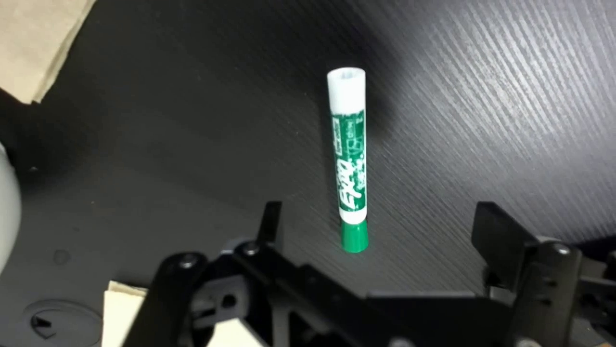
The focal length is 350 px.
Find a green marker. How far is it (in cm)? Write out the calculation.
Position in the image: (350, 159)
Opposite edges: (335, 160), (366, 160)
Size in the image = 366 - 335 = 31 px
Physical size ≈ 1.7 cm
Distance from the camera = focal length * physical size / size in the image = 350 * 1.7 / 31 = 19.2 cm
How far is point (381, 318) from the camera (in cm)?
7.7
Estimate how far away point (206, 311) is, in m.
0.110
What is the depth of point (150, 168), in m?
0.213
